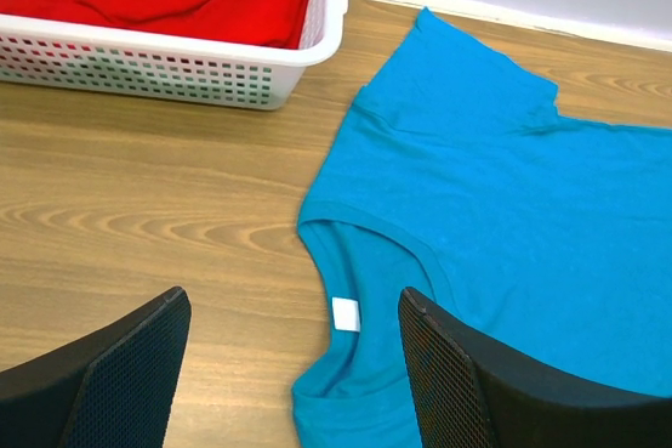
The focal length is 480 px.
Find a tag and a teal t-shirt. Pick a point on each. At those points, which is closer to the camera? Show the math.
Tag: pixel (345, 315), depth: about 36.7 cm
Teal t-shirt: pixel (502, 221), depth: about 42.7 cm
Depths: 36.7 < 42.7
Closer to the camera: tag
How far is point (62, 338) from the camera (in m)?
0.34
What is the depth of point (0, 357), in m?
0.33
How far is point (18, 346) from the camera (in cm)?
33.0
